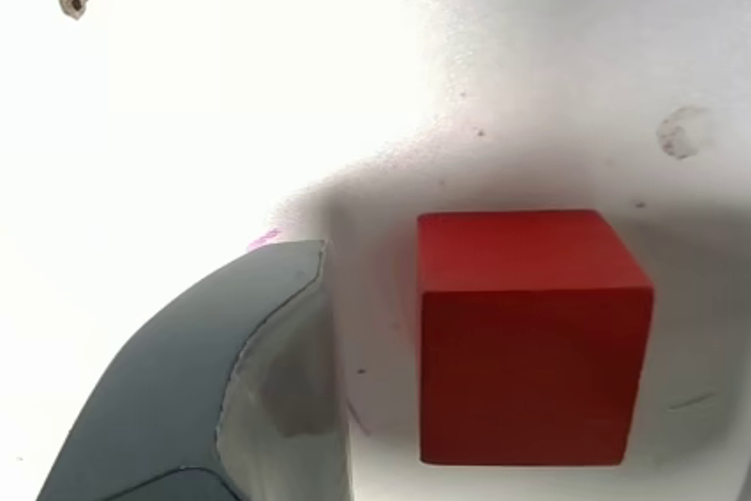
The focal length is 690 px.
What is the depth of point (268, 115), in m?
0.147
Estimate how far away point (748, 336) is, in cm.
16.2
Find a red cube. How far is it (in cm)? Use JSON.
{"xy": [531, 337], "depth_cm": 12.3}
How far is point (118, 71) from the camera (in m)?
0.146
